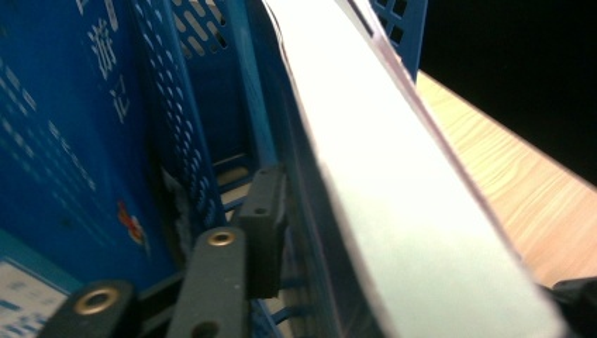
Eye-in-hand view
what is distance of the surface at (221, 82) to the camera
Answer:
about 27.9 centimeters
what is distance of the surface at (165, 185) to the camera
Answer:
about 27.7 centimeters
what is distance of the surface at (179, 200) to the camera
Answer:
about 28.9 centimeters
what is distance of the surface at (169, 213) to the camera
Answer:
about 26.0 centimeters
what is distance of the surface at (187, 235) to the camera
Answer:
about 27.4 centimeters
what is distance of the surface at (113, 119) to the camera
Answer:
about 16.5 centimeters
